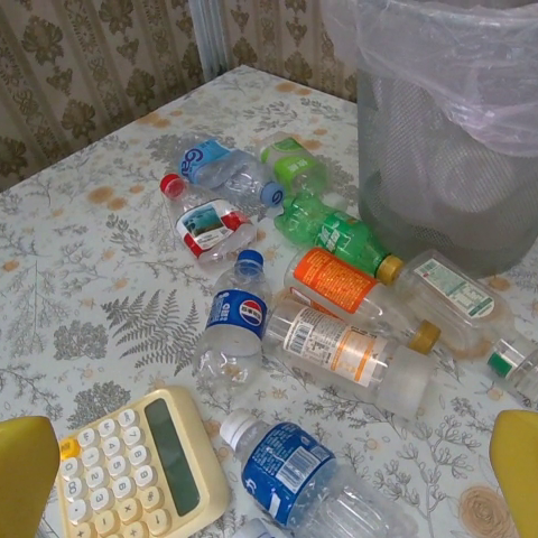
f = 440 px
If the yellow calculator and the green bottle @ (308, 223) were swept rightward together in the camera's view, which of the green bottle @ (308, 223) or the yellow calculator would be at the back, liable to be bumped from behind?
Answer: the yellow calculator
Which direction would be a mistaken instruction for sliding from the green bottle @ (308, 223) over to the yellow calculator in this image, left or right?
Answer: right
Turn the image upside down: which of the green bottle @ (308, 223) or the yellow calculator would now appear lower?
Answer: the green bottle
If the photo were read like a map with north at the top, which of the green bottle @ (308, 223) or the yellow calculator would be further north?
Answer: the green bottle
